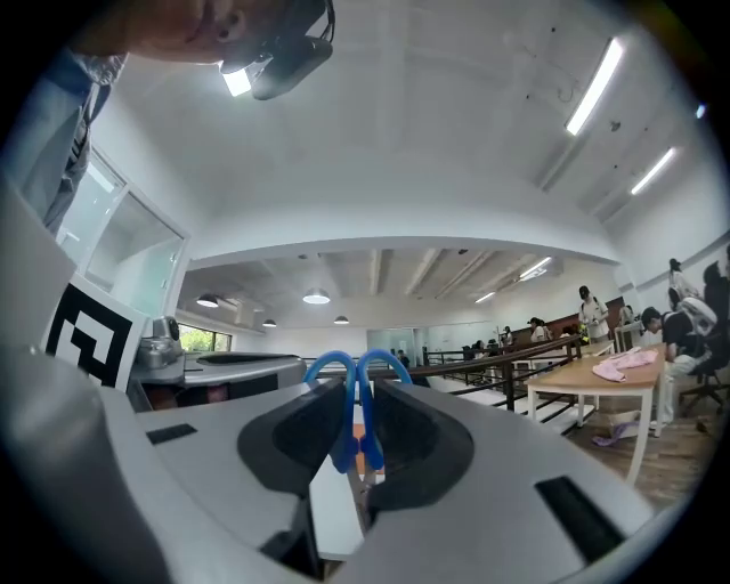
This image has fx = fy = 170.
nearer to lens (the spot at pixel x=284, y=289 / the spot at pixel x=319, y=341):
the spot at pixel x=284, y=289
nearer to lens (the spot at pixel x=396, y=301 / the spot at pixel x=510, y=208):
the spot at pixel x=510, y=208
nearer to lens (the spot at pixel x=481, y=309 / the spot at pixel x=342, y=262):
the spot at pixel x=342, y=262
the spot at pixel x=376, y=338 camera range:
7.1 meters
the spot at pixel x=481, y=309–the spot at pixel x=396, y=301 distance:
3.9 meters
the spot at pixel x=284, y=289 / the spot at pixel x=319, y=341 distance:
2.7 meters
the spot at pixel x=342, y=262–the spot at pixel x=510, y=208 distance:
4.1 meters
